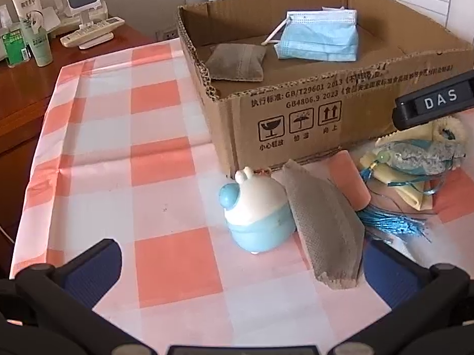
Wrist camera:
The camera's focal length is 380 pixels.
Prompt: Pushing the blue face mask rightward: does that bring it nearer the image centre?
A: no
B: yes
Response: A

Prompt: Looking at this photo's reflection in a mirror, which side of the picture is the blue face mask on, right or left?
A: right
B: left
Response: B

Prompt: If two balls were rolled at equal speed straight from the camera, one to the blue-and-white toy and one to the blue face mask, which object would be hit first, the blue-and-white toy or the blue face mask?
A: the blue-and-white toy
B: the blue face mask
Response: A

